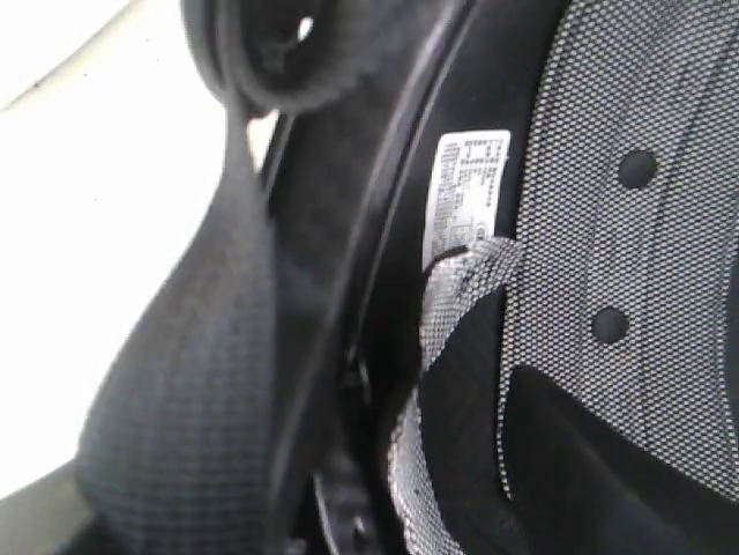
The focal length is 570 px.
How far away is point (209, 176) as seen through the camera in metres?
0.197

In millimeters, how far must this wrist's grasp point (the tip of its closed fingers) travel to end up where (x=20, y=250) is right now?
137

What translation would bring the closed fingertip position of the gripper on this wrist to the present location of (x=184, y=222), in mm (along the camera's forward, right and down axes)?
(75, -62, -42)

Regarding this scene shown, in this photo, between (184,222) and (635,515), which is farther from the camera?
(184,222)

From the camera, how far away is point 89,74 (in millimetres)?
193

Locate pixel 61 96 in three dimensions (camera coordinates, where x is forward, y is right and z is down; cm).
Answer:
(19.1, -10.2, -5.2)

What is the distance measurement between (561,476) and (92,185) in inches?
6.68

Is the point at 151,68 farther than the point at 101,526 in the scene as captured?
Yes

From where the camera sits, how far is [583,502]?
82mm

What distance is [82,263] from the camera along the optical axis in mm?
191

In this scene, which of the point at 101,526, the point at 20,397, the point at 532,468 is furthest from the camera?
the point at 20,397

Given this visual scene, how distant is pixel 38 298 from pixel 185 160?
6.6 centimetres

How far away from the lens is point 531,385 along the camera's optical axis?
0.359 feet

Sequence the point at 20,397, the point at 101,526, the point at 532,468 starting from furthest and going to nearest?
the point at 20,397
the point at 532,468
the point at 101,526

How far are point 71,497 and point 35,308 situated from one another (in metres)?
0.143

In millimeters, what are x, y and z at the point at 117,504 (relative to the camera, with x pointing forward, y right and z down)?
(62, -27, 27)

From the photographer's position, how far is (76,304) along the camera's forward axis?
0.191 m

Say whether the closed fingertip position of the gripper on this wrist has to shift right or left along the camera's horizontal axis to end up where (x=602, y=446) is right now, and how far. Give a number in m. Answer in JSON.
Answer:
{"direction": "right", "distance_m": 0.036}

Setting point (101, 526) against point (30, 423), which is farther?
point (30, 423)

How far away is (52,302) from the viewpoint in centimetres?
19.0

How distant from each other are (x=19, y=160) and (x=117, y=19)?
0.057 meters

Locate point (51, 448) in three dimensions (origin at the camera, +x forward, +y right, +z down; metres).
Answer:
(0.188, -0.104, 0.064)

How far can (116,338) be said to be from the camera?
7.56 inches

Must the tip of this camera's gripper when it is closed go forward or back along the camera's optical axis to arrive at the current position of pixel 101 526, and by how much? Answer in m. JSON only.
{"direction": "back", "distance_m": 0.056}

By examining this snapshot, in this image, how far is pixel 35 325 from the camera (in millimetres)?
189

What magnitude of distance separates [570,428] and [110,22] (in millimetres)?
189
